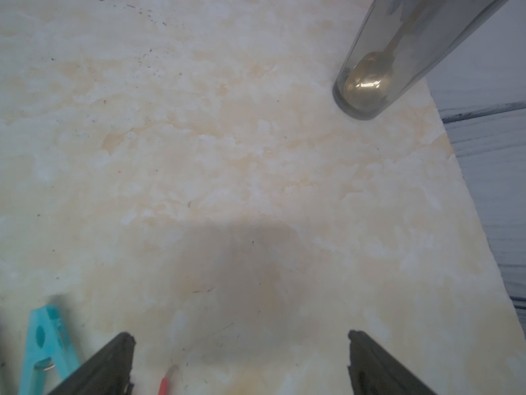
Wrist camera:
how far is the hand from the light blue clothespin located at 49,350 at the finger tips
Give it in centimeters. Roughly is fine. 12 cm
